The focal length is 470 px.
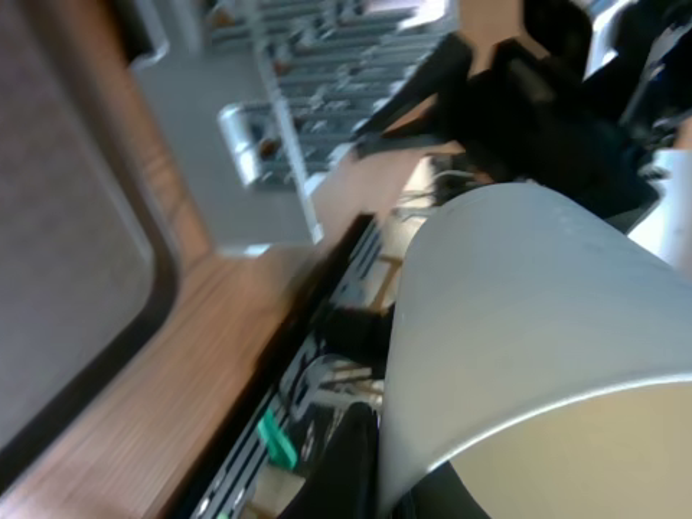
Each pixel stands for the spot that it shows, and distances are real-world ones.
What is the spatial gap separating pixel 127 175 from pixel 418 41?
1.515 ft

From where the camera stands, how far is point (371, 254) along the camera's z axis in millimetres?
655

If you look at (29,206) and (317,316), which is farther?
(317,316)

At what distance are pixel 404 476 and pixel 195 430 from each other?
0.374m

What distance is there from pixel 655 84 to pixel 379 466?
0.252 meters

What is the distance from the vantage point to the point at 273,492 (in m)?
0.483

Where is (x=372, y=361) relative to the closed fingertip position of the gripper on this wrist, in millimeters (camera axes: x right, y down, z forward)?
(23, 74, 401)

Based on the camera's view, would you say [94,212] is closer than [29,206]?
No

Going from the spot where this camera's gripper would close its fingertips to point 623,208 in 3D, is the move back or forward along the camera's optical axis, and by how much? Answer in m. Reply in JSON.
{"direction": "forward", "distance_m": 0.093}

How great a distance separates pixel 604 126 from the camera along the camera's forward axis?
203 millimetres

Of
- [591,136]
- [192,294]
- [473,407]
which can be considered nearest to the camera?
[473,407]

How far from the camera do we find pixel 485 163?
0.860 ft

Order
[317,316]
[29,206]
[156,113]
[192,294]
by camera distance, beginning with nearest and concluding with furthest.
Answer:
[29,206]
[156,113]
[192,294]
[317,316]

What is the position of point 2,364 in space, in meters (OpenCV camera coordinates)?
(-0.181, 0.055, 0.257)

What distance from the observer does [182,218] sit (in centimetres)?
36.5

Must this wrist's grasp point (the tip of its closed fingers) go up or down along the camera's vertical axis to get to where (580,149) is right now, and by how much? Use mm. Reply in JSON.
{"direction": "up", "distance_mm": 84}

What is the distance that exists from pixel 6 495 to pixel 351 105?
1.411ft

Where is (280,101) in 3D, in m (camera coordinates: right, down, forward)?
(-0.041, -0.099, 0.297)

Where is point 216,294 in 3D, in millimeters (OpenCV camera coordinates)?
(-109, 30, 408)

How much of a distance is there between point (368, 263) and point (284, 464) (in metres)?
0.276

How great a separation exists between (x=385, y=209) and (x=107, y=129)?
0.509 meters

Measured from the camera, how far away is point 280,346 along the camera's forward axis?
50.2 cm

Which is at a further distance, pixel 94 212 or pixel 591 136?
pixel 94 212

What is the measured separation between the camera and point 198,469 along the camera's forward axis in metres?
0.404

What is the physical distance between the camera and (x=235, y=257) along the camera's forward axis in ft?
1.397

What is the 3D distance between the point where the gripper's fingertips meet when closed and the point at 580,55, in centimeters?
18.0

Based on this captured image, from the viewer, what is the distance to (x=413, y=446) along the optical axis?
0.069m
